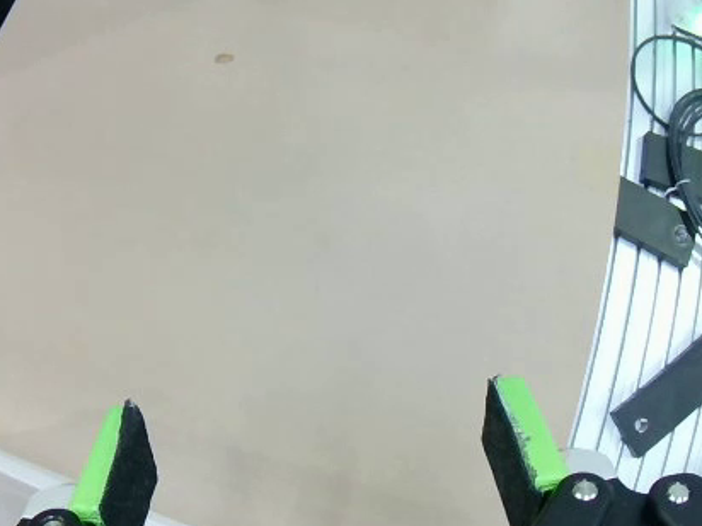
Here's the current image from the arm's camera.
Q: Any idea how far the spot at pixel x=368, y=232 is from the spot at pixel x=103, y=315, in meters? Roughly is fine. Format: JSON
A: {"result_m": 0.22}
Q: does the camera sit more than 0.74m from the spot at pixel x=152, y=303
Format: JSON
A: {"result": false}
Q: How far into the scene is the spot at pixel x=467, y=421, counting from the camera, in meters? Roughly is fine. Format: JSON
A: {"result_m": 0.45}
